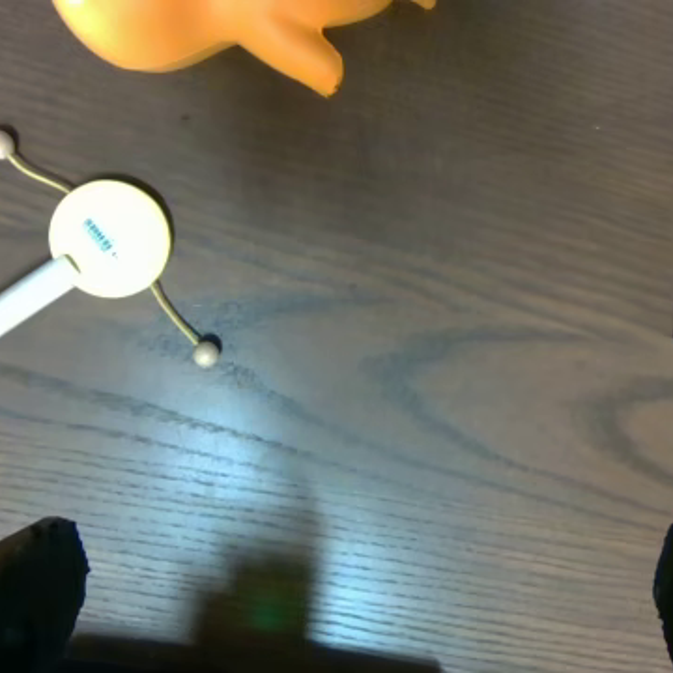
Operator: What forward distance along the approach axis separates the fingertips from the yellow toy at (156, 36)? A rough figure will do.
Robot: approx. 16cm
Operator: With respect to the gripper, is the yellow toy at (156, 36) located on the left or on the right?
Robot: left
